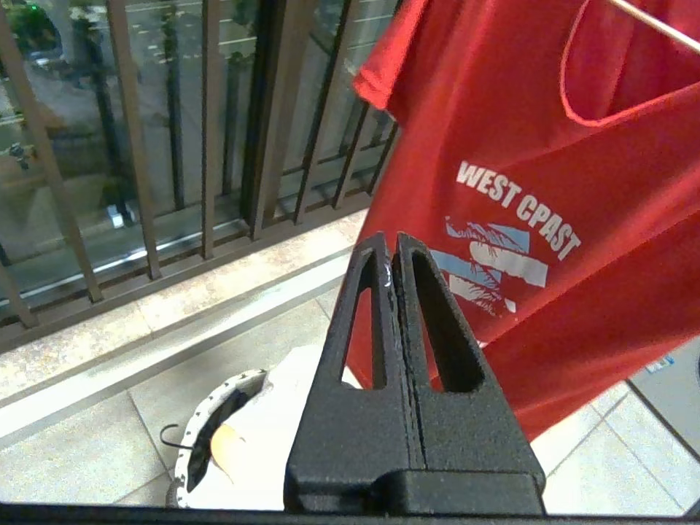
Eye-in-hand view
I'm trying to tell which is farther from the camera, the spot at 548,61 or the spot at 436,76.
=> The spot at 436,76
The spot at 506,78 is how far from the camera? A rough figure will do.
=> Around 40 cm
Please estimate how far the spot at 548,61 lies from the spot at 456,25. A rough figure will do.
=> Around 8 cm
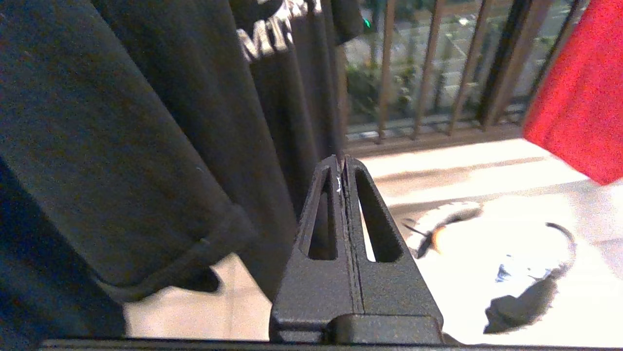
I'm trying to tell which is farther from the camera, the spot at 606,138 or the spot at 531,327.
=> The spot at 531,327
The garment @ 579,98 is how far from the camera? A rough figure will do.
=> Around 60 cm
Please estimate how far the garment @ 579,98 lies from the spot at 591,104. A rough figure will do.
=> Around 2 cm
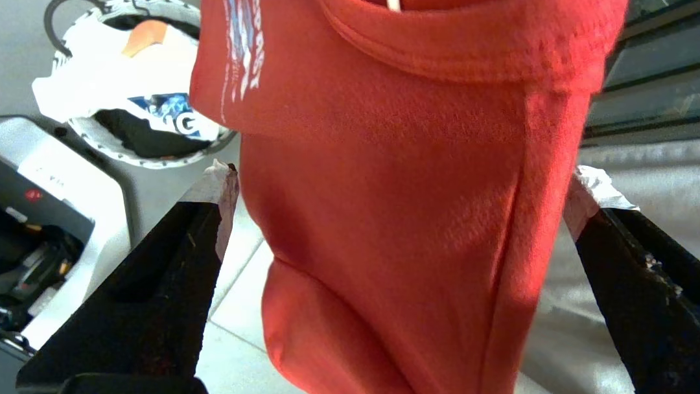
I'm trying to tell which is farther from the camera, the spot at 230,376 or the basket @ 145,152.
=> The spot at 230,376
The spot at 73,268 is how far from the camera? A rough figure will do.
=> Around 99 cm
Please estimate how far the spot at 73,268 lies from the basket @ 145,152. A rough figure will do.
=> Around 32 cm
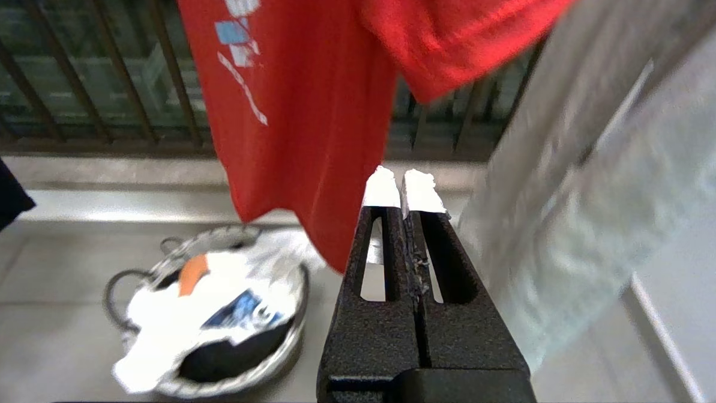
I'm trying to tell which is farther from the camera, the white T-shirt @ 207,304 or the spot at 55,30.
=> The spot at 55,30
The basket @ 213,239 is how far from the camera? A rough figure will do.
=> Around 96 cm
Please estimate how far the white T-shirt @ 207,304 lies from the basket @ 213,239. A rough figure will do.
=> Around 18 cm
